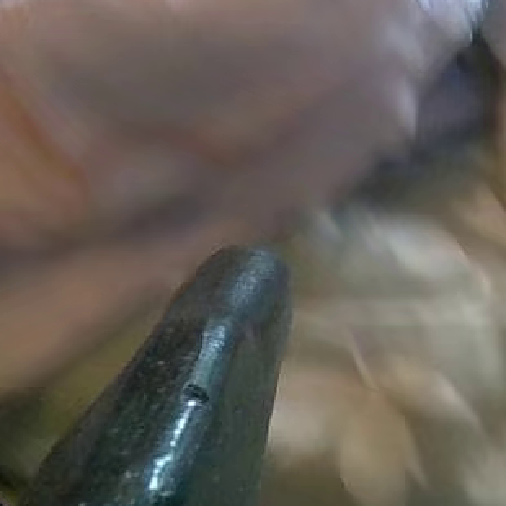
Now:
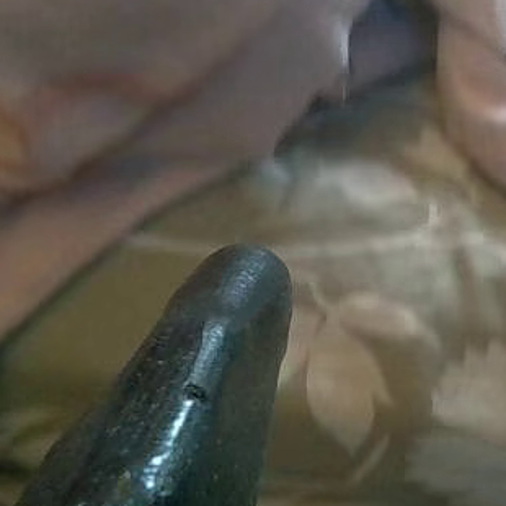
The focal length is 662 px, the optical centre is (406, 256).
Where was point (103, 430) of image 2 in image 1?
on the gripper
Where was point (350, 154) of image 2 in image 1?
[405, 215]
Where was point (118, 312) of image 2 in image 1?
hidden
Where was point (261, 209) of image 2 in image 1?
[311, 267]
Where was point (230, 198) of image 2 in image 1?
[281, 252]
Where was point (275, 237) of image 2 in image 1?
[322, 295]
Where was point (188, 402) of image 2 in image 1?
on the gripper
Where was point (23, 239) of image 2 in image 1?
[74, 280]
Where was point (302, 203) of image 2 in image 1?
[353, 263]
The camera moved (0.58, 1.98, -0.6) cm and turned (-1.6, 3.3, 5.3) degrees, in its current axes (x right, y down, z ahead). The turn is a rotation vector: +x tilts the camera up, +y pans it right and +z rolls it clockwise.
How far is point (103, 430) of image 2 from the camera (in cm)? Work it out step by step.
Same point in image 1: it moves with the camera, so can't triangulate
Estimated depth: about 6.0 cm
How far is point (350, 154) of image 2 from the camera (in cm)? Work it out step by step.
Same point in image 1: (405, 215)
Lens distortion: small
With the camera's turn undone = (405, 215) rotated by (1.6, -3.3, -5.3) degrees = (362, 198)
Parallax in y = 198 - 154 = 44 px
Pixels from centre = 198 - 256 = -58 px
Depth = (focal length * move down - pixels from centre * move ahead) / parallax = (662 * 1.98 - (-58) * (-0.6)) / 44 = (1310.76 - 34.8) / 44 = 1275.96 / 44 = 29.0 cm
